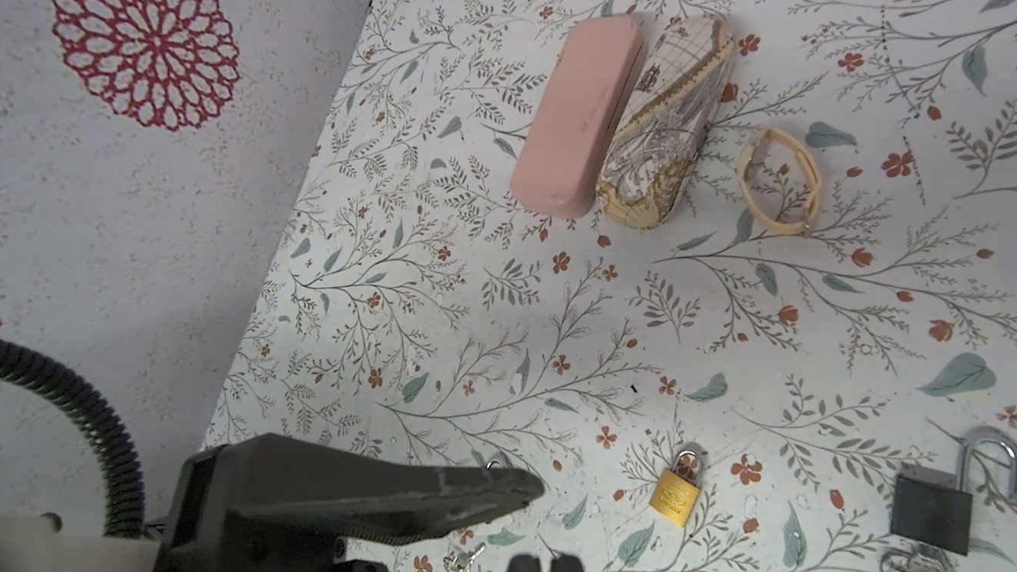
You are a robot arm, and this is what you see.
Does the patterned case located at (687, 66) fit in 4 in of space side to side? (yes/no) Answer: yes
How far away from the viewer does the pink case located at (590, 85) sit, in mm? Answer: 417 mm
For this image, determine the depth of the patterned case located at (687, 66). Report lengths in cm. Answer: 37.3 cm
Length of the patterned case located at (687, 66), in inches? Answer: 6.3 in
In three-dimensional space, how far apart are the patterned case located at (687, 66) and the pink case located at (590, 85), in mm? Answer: 80 mm
